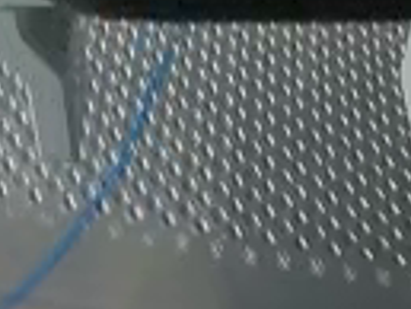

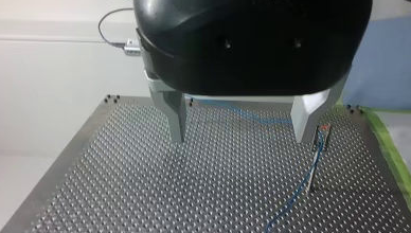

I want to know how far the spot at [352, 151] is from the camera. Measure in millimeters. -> 810
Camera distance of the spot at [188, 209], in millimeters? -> 642
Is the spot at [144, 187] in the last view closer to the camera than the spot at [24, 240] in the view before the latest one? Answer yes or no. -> no
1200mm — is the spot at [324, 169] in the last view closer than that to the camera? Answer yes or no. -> yes
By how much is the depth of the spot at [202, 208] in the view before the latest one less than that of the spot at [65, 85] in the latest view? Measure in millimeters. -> 1011
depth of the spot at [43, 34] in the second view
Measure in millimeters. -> 1501
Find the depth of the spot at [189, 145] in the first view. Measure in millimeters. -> 617
